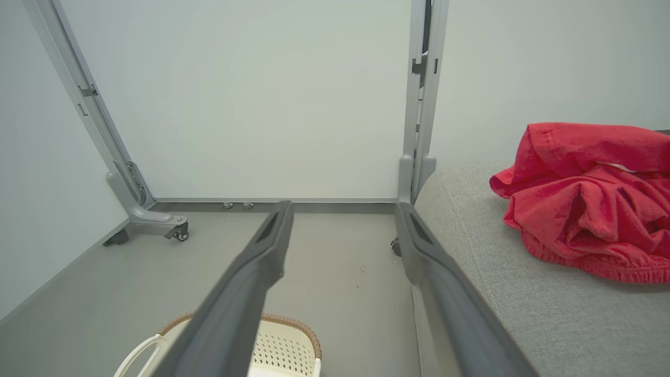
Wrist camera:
- nearer the camera, pixel column 296, row 13 or pixel column 309, row 184: pixel column 296, row 13
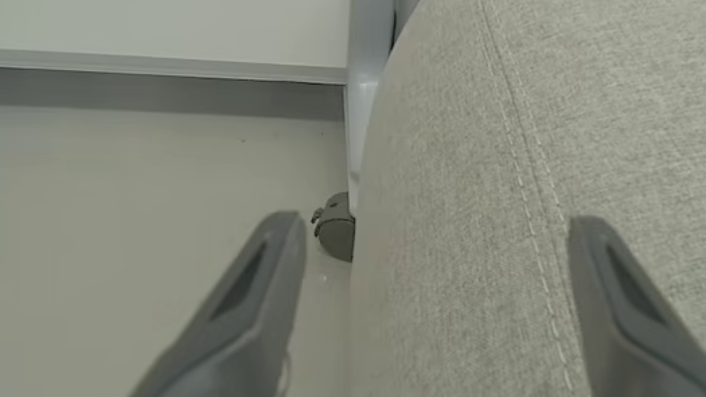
- nearer the camera, pixel column 522, row 24 or pixel column 2, row 268: pixel column 522, row 24
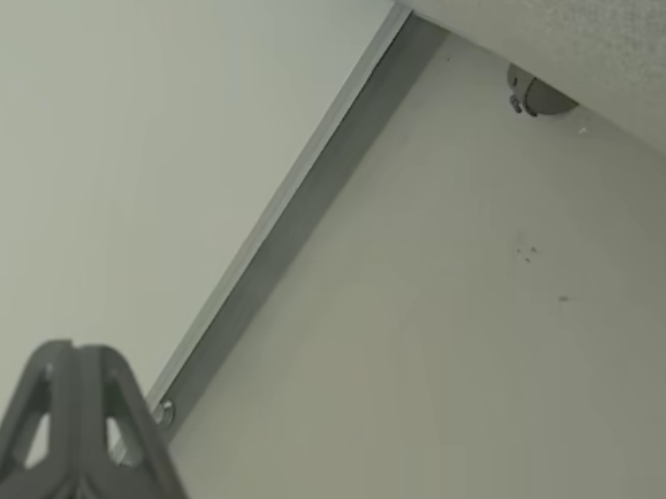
- nearer the camera, pixel column 597, row 469 or pixel column 16, row 113: pixel column 597, row 469
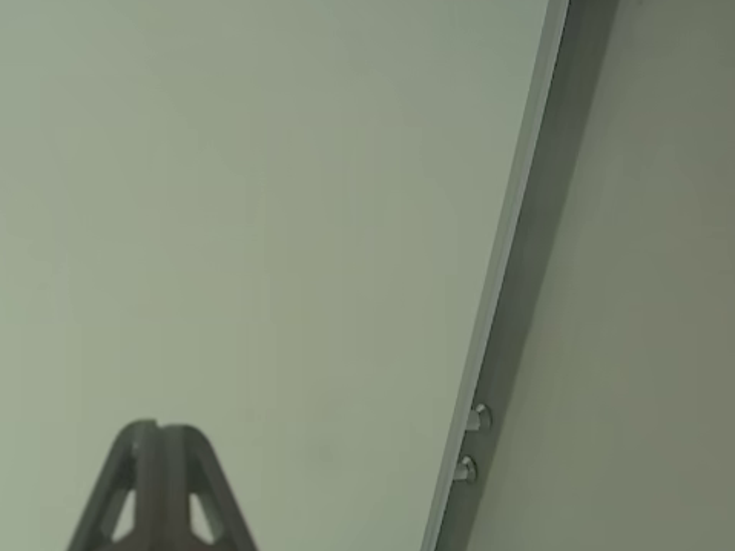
- nearer the camera, pixel column 292, row 381 or pixel column 692, row 484: pixel column 692, row 484
